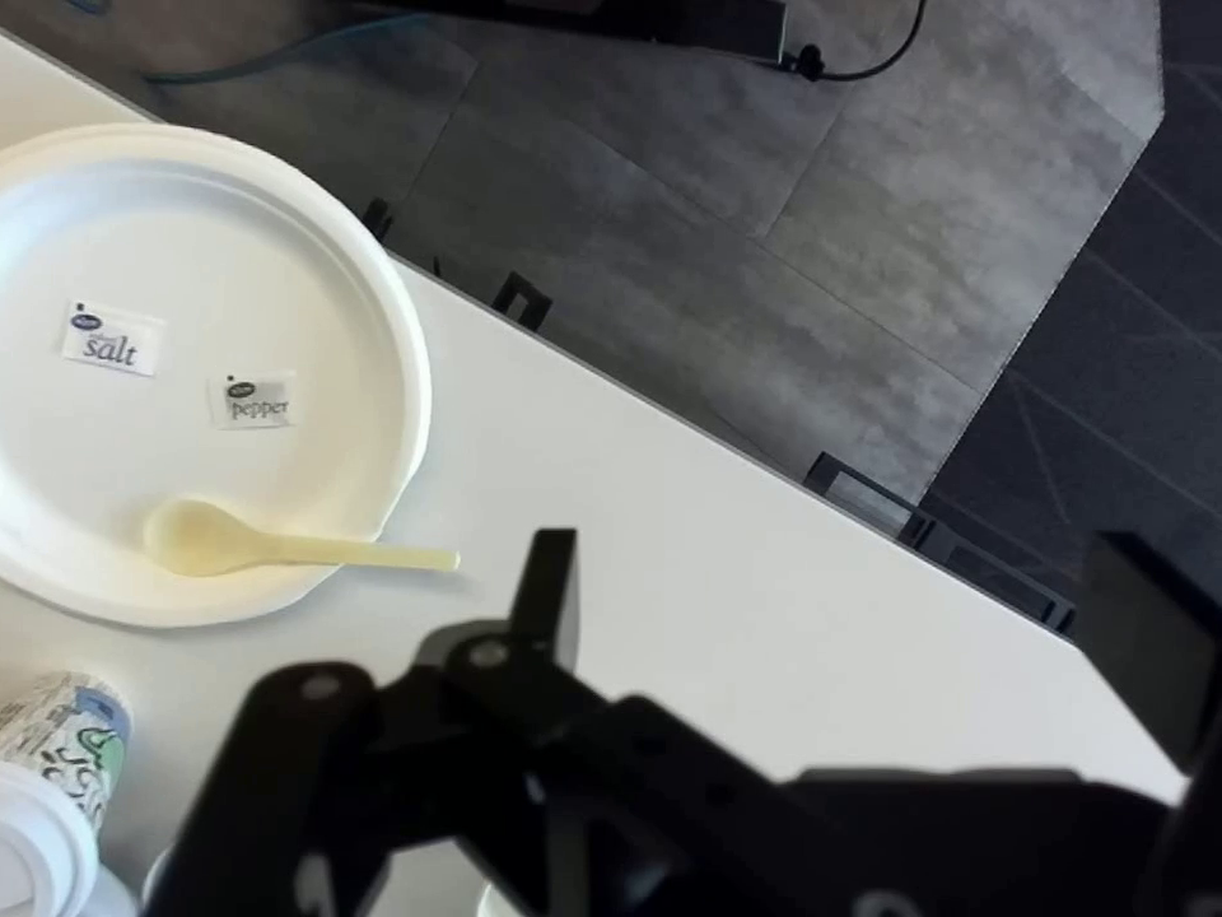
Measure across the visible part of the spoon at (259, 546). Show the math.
Actual size ≈ 15.2 cm
Edges: (142, 533), (456, 568)
Size in the image = √((456 - 142)² + (568 - 533)²) = 316 px
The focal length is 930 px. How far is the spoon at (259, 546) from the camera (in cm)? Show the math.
Depth = focal length × actual size / size in the image = 930 × 15.2 / 316 = 44.7 cm
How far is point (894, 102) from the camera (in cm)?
133.8
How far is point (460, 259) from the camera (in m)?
1.273
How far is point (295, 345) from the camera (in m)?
0.448
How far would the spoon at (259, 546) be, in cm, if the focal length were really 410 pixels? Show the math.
Depth = focal length × actual size / size in the image = 410 × 15.2 / 316 = 19.7 cm
